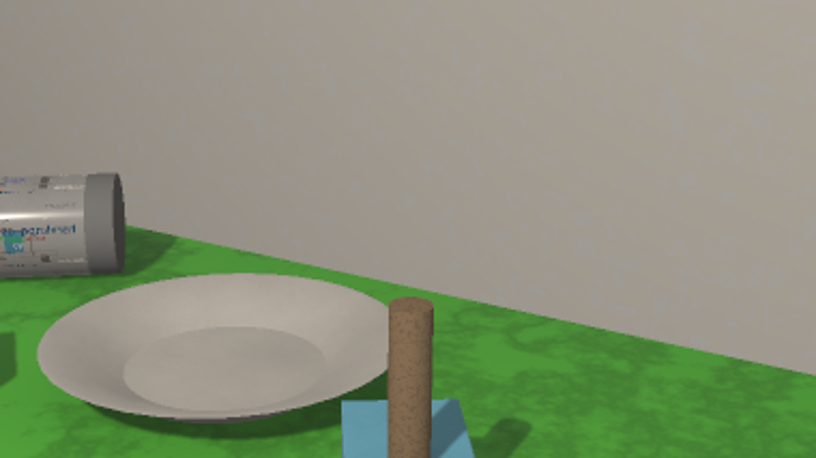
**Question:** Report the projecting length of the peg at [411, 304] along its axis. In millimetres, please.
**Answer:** 52

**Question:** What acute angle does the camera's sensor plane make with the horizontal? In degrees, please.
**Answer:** 73

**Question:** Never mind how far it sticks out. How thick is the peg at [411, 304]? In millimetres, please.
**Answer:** 13

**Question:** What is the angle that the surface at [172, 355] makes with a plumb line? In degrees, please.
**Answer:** 90

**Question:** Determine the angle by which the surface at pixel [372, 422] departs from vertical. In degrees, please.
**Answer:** 90

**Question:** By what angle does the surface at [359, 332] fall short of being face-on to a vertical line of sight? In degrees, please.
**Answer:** 23

